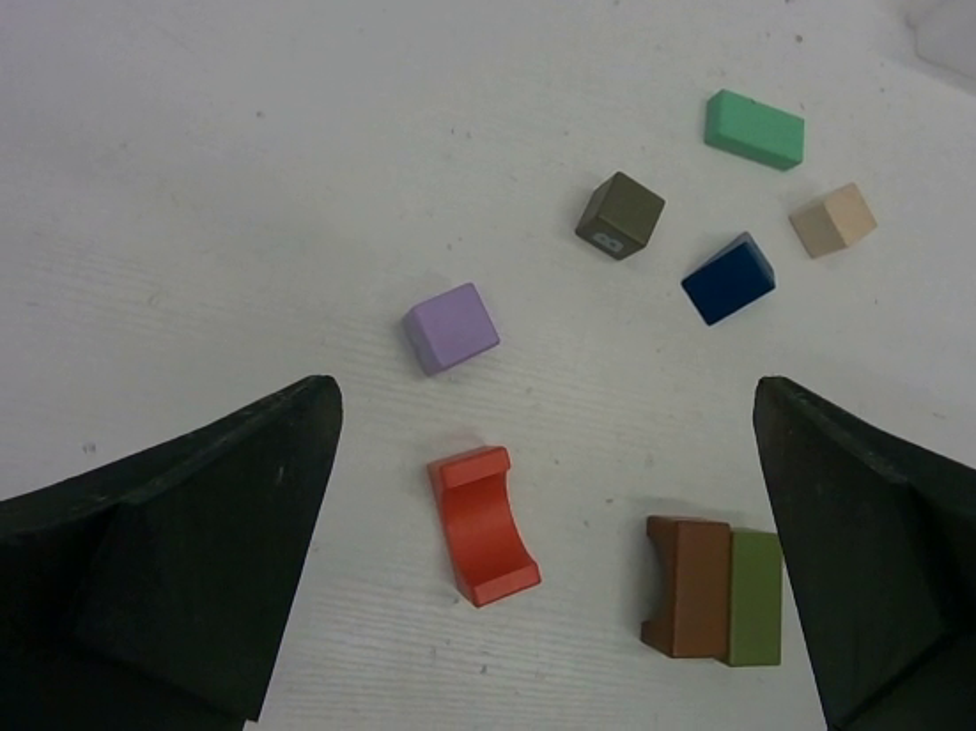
which way does the beige cube @ [833, 220] move in the image to get to the brown block @ [689, 588], up or down?
down
To get the purple cube @ [450, 326] over to the green bar, would it have to go right or left in the image?
right
To reach the purple cube @ [450, 326], which way would the blue block @ [728, 278] need to slide across the image, right or left?
left
In this image, would the beige cube @ [833, 220] be right or left of the dark olive cube @ [622, 213]?
right
